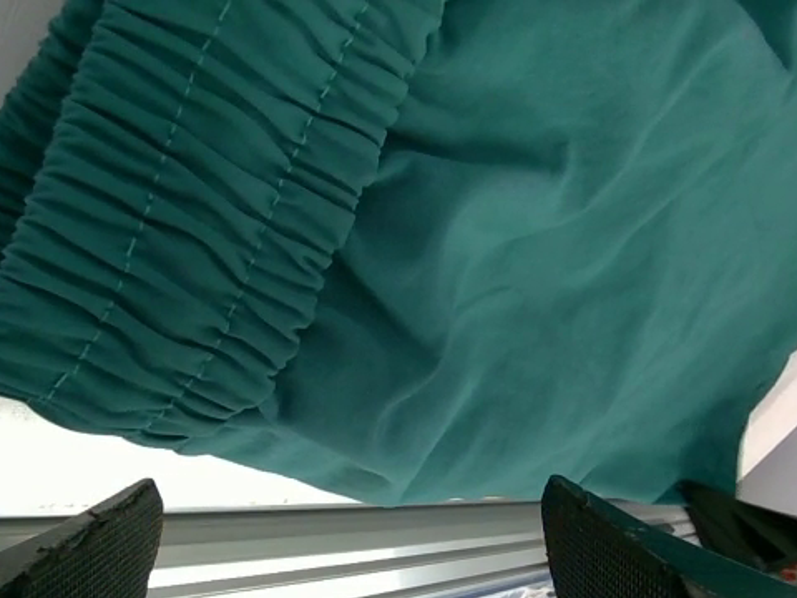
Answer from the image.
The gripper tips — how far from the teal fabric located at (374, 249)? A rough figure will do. 55 millimeters.
